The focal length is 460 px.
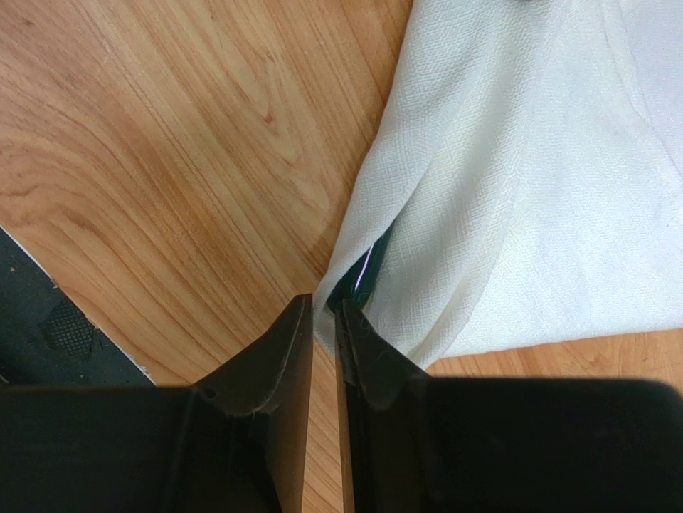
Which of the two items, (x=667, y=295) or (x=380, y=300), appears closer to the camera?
(x=380, y=300)

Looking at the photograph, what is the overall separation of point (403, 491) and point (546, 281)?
16.7 centimetres

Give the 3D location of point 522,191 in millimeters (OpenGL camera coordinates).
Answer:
(70, 25, -180)

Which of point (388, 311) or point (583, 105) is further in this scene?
point (583, 105)

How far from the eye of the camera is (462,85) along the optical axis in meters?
0.151

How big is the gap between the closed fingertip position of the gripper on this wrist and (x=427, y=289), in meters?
0.036

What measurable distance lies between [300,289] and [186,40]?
0.282ft

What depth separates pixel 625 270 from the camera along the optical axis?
207 millimetres

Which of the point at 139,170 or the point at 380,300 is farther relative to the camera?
the point at 380,300

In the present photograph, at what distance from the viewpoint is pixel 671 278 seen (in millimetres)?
214

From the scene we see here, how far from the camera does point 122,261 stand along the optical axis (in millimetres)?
138

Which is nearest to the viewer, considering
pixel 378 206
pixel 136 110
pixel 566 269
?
pixel 136 110

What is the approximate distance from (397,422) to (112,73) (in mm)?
124

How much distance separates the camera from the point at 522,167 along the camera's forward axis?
0.164 metres

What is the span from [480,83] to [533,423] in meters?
0.142

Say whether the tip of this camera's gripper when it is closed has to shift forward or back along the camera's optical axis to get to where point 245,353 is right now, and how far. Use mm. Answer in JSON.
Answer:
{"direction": "back", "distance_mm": 52}

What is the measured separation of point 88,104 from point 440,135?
0.348 feet

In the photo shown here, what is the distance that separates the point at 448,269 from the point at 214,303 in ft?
0.259

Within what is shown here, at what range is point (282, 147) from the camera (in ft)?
0.478

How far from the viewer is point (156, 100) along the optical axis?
12.9 centimetres

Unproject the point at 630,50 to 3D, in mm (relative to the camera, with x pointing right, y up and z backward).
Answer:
(114, 81, -183)

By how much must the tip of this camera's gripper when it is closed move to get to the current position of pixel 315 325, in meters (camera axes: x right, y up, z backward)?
(-0.003, -0.008, -0.014)

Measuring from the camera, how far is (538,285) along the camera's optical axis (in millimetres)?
192

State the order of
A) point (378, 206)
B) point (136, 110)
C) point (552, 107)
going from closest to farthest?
point (136, 110) → point (378, 206) → point (552, 107)

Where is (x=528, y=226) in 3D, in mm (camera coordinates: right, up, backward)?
(74, 12, -184)

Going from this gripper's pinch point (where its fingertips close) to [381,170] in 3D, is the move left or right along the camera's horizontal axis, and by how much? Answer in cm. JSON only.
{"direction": "right", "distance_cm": 1.9}

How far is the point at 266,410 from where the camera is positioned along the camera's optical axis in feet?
0.199
